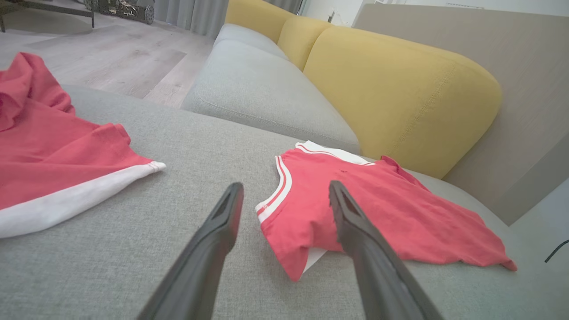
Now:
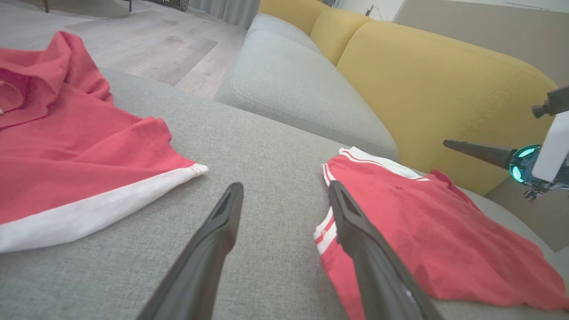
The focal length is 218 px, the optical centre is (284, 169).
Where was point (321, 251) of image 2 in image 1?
[261, 221]
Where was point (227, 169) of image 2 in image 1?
[185, 165]
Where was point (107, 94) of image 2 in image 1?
[69, 106]
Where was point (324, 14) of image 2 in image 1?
[289, 22]
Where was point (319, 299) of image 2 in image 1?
[266, 264]
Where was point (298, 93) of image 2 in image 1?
[261, 97]
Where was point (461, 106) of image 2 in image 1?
[409, 98]
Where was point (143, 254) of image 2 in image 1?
[106, 237]
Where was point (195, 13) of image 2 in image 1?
[161, 25]
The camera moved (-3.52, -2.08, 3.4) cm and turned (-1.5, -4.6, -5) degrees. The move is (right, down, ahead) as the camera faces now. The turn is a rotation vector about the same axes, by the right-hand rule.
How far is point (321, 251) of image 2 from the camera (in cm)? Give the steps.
Match in image 1: (261, 221)
Lens distortion: small
With the camera's turn undone = (261, 221) rotated by (1.5, 4.6, 5) degrees = (275, 213)
Parallax in x = 275 - 321 = -46 px
Pixels from centre = 275 - 284 = -9 px
Depth = (focal length * move right - pixels from centre * move ahead) / parallax = (218 * (-3.52) - (-9) * 3.4) / (-46) = (-767.36 - (-30.6)) / (-46) = -736.76 / (-46) = 16.0 cm
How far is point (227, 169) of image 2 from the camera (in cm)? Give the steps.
Match in image 1: (185, 165)
Lens distortion: small
With the camera's turn undone = (185, 165) rotated by (1.5, 4.6, 5) degrees = (206, 152)
Parallax in x = 206 - 227 = -21 px
Pixels from centre = 206 - 284 = -78 px
Depth = (focal length * move right - pixels from centre * move ahead) / parallax = (218 * (-3.52) - (-78) * 3.4) / (-21) = (-767.36 - (-265.2)) / (-21) = -502.16 / (-21) = 23.9 cm
